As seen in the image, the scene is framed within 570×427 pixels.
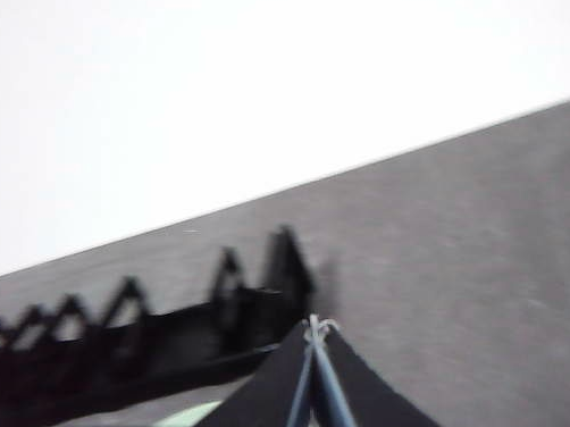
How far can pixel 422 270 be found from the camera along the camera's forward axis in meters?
0.483

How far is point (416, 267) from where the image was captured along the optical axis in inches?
19.43

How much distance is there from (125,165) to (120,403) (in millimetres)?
453

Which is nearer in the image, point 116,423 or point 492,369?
point 492,369

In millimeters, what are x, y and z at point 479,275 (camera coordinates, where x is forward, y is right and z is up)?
(445, 173, -55)

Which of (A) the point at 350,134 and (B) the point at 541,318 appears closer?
(B) the point at 541,318

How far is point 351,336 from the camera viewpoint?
437 mm

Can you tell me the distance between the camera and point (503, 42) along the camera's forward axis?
2.263 feet

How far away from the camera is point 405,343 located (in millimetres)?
403

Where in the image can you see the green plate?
(191, 419)

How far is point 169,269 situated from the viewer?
70.6 centimetres

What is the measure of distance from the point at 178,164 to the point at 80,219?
20.4cm

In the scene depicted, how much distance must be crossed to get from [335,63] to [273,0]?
0.382 feet

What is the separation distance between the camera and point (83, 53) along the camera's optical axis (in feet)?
2.503

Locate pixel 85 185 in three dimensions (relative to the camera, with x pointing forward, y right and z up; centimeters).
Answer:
(85.4, -31.9, 4.4)

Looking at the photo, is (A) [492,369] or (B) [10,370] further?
(B) [10,370]

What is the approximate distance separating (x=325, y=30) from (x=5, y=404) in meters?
0.579

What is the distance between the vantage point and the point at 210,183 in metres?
0.833
